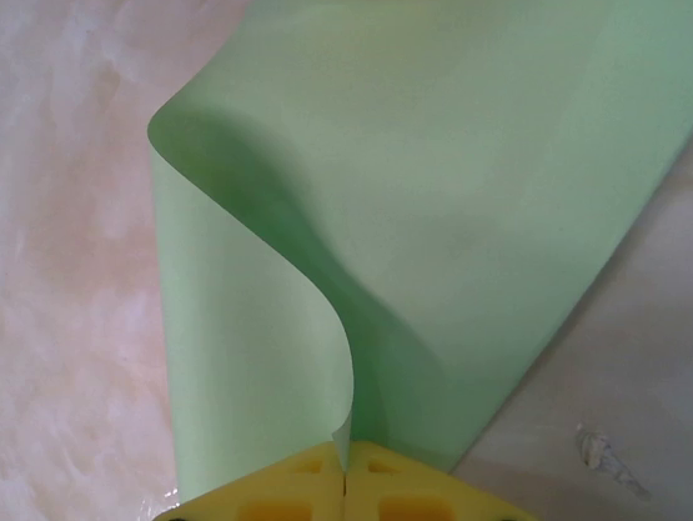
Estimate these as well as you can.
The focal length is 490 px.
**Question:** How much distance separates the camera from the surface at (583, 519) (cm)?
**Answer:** 7.5 centimeters.

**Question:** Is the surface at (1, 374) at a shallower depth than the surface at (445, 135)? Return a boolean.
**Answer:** False

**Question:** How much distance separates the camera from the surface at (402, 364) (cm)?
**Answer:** 9.1 centimeters.

